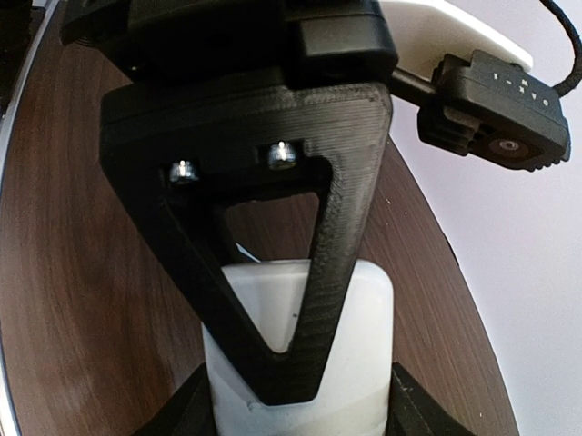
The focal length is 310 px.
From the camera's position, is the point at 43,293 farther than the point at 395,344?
No

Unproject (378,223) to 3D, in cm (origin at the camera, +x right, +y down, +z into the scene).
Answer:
(12.7, 1.2, 45.9)

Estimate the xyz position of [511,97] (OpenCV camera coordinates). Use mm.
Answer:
(62, -34, 69)

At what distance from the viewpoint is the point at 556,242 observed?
45.1cm

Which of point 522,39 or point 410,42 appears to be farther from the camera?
point 522,39

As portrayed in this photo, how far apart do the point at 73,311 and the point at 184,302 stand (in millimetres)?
88

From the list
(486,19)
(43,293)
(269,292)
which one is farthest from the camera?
(486,19)

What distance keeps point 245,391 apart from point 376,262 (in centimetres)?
35.7

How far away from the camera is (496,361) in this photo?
0.50 metres

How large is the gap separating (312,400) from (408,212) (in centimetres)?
52.5

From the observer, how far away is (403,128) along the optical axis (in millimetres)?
707

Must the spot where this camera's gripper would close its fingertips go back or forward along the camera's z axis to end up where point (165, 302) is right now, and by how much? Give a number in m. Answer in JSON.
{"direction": "forward", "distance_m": 0.125}

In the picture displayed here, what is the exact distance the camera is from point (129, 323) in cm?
19.1

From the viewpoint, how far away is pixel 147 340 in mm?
194

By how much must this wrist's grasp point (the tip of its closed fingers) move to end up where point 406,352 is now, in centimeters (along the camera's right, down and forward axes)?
(14.1, 12.0, 25.9)

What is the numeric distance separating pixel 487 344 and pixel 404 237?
1.013 ft

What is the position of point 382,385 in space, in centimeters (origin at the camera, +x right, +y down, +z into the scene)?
(2.4, 4.7, 7.5)

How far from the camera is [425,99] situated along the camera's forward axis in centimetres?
8.4

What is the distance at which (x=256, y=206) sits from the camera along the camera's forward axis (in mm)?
328

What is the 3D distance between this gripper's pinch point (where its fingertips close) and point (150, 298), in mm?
163

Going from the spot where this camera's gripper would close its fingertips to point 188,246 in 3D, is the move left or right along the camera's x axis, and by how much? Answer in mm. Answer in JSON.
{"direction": "left", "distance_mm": 25}

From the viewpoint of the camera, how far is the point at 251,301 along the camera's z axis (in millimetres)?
74

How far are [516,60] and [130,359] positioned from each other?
0.26 meters

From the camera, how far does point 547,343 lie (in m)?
0.45

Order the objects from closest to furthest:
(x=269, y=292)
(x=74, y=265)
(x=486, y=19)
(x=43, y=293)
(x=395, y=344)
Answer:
(x=269, y=292), (x=43, y=293), (x=74, y=265), (x=395, y=344), (x=486, y=19)

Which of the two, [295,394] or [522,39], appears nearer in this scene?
[295,394]

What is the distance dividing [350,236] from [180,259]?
0.04 metres
